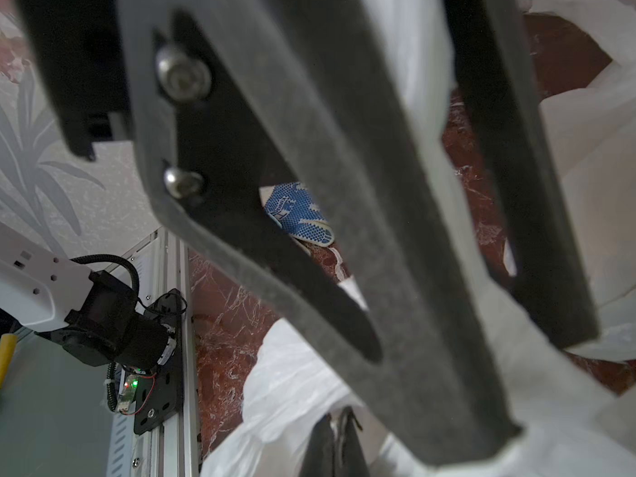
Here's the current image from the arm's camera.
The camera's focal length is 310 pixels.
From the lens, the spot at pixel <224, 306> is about 45 cm away.
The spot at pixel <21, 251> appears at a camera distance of 31 cm.
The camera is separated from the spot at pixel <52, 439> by 47 cm.
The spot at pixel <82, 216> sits 64 cm from the camera.
